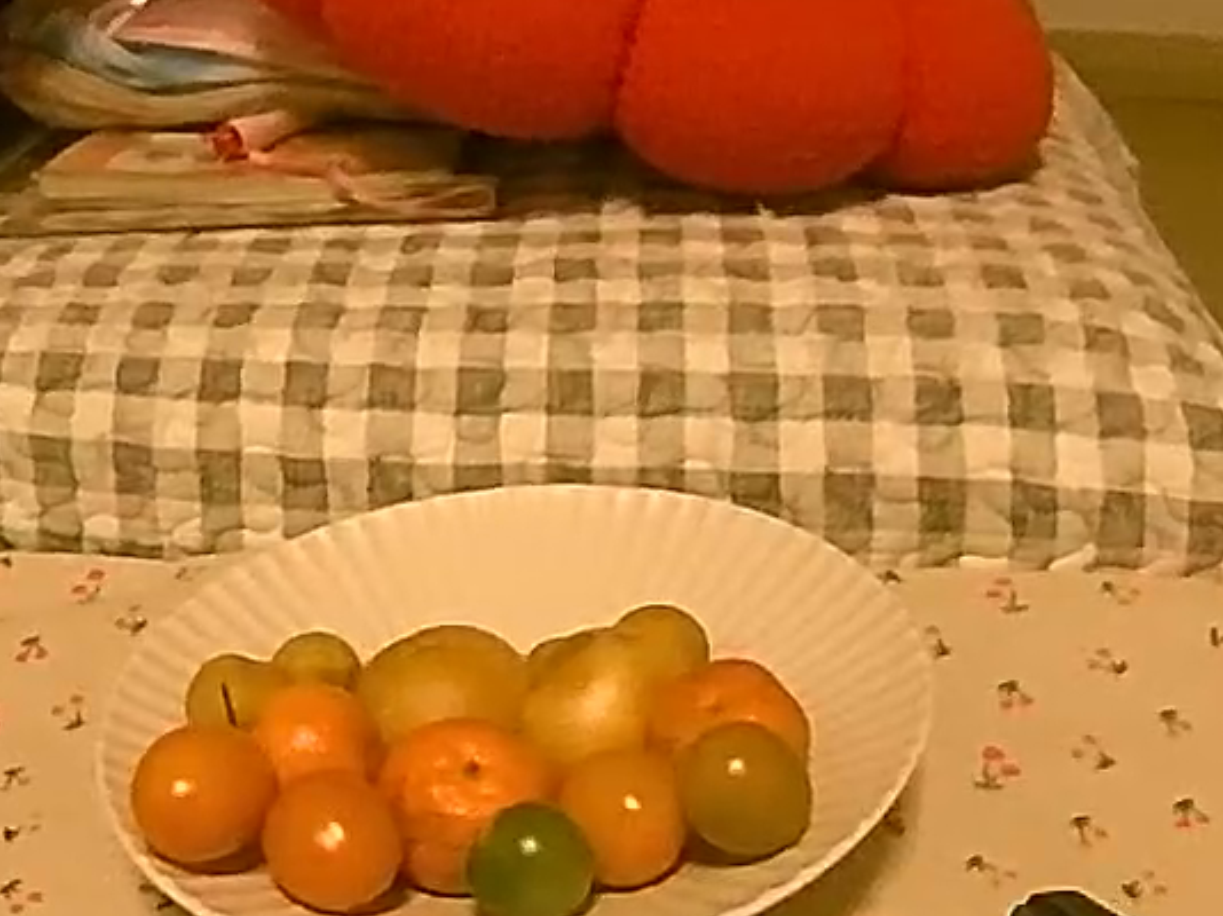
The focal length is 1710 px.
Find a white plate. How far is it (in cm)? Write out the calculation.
Pixel: (823, 628)
Endpoints: (93, 755), (928, 720)
Apparent size = √((928 − 93)² + (755 − 720)²) = 836 px
Real size ≈ 20.5 cm
Depth = focal length × real size ÷ apparent size = 1710 × 20.5 ÷ 836 = 41.9 cm
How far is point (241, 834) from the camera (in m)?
0.374
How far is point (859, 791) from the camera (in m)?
0.374
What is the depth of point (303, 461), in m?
0.565
